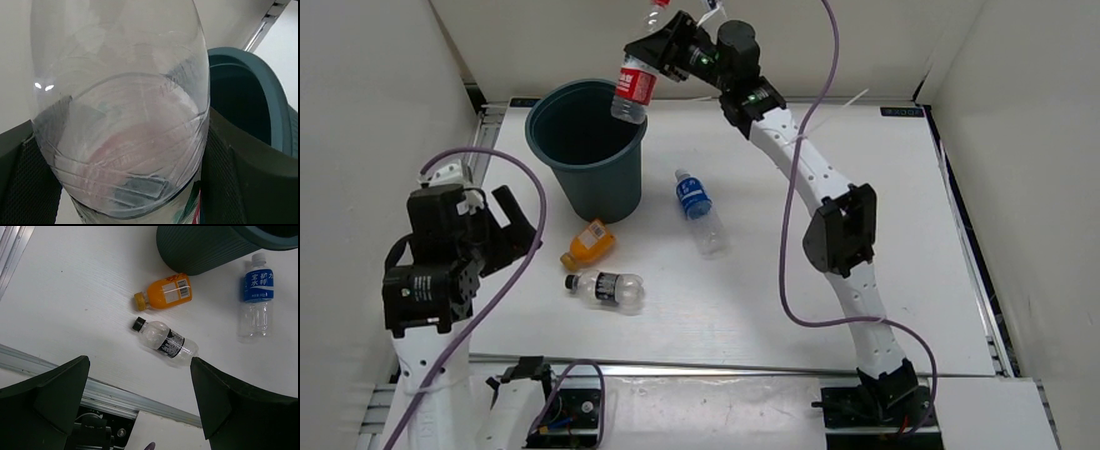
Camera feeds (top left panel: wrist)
Left or right of the gripper: the bin located at column 250, row 97?

Right.

What's the approach distance from the fingertips to the bin located at column 250, row 97 (cm)?

Around 10.5 cm.

